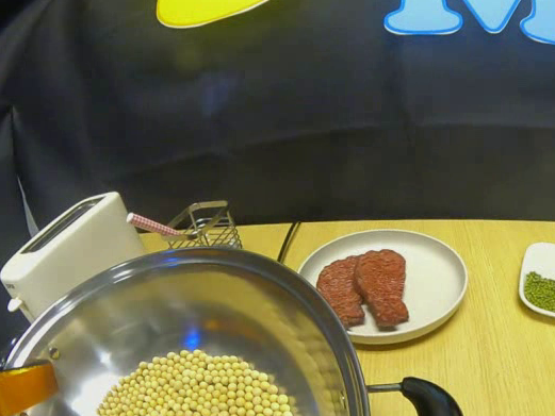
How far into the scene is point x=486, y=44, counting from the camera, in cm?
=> Point x=486, y=44 sits about 39.9 cm away.
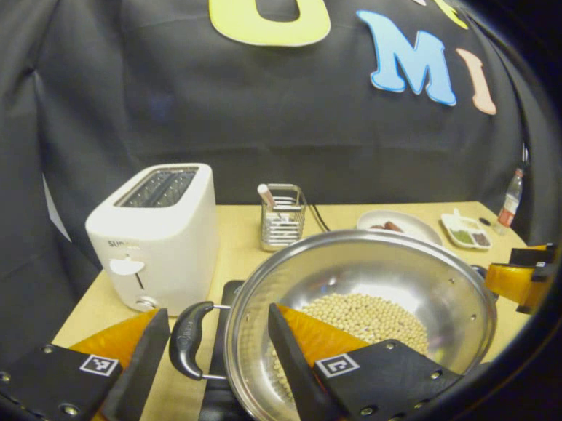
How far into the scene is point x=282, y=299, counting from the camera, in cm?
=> Point x=282, y=299 sits about 22.9 cm away.
